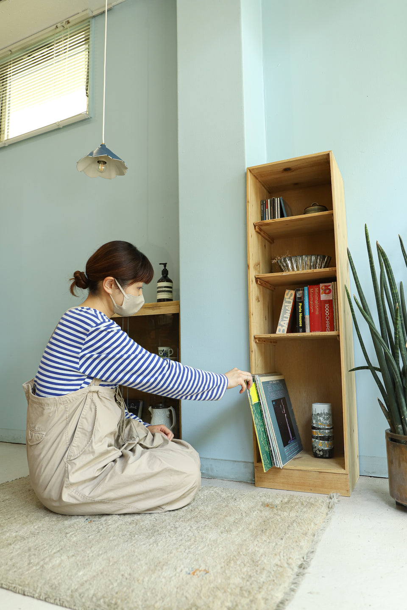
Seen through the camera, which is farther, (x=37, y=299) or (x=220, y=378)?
(x=37, y=299)

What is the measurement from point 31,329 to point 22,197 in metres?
1.07

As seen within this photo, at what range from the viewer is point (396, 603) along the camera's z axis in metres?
0.96

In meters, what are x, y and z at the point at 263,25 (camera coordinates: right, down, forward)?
(0.36, -1.65, 2.56)

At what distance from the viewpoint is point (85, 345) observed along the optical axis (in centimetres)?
152

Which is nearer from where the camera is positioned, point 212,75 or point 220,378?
point 220,378

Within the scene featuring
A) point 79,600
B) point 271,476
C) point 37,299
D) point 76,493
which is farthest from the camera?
point 37,299

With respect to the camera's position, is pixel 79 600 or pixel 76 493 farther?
pixel 76 493

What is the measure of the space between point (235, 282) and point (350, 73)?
4.23ft

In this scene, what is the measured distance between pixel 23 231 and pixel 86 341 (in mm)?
2251

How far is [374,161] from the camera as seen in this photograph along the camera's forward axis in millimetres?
2154

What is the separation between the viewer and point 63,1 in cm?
316

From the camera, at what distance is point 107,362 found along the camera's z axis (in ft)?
5.01

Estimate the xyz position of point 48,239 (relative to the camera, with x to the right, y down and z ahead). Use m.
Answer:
(-1.17, -0.49, 3.26)

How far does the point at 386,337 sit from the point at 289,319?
0.43 m

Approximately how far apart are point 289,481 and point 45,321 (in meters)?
2.15

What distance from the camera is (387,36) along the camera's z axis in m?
2.21

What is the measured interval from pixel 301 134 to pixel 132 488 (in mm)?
1956

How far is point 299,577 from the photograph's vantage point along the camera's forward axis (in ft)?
3.45

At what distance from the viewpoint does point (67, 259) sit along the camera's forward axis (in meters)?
3.16

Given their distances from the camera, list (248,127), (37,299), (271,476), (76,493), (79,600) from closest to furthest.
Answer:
(79,600) → (76,493) → (271,476) → (248,127) → (37,299)

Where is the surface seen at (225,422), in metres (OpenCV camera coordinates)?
(0.10, 0.55, 2.04)

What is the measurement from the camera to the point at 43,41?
11.7ft
